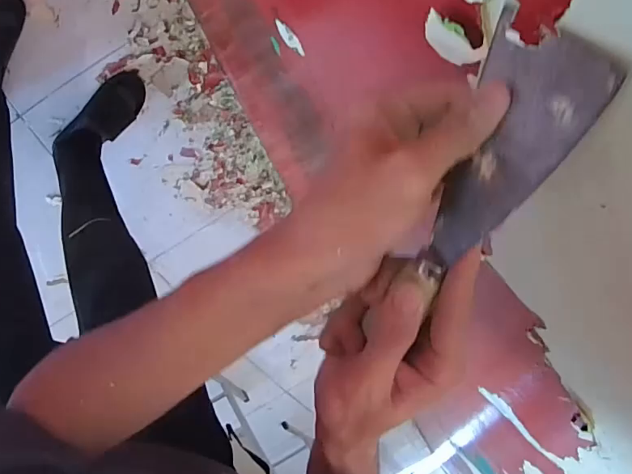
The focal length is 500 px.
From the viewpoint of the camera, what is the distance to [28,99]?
0.939 meters

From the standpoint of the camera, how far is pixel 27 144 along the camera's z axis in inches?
39.59

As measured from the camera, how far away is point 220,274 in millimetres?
229

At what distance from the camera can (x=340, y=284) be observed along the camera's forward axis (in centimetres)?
23.3

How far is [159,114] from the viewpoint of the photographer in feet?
3.756

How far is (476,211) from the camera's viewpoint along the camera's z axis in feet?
0.693

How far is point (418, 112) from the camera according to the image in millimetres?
222

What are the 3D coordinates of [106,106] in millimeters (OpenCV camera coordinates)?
(-479, -282, 1027)

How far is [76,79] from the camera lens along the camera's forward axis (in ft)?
3.216

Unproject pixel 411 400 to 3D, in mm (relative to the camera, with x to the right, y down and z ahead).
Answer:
(48, 86, 243)

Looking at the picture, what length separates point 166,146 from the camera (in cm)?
121.0

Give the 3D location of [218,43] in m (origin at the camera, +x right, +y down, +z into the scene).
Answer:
(-0.224, -0.431, 1.043)
